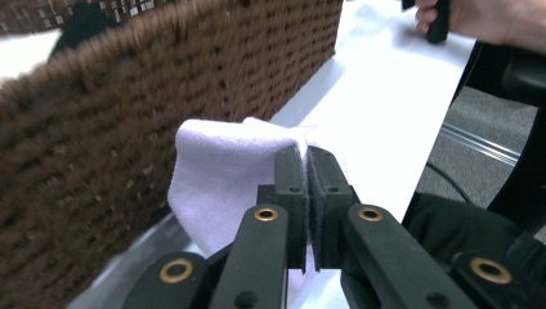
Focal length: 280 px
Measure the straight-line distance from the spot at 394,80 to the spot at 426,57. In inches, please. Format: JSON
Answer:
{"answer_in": 2.9}
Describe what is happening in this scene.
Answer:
A black gripper is holding a pale lilac cloth over a white surface, next to a brown woven basket. At the upper right, part of a person's hand is holding something black. A grey floor and some dark items are visible on the right.
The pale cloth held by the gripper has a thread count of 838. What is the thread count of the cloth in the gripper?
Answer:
838
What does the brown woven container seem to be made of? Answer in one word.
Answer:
Wicker
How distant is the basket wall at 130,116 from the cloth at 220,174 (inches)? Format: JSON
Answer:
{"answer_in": 2.0}
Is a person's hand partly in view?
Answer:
Yes, at the top right.
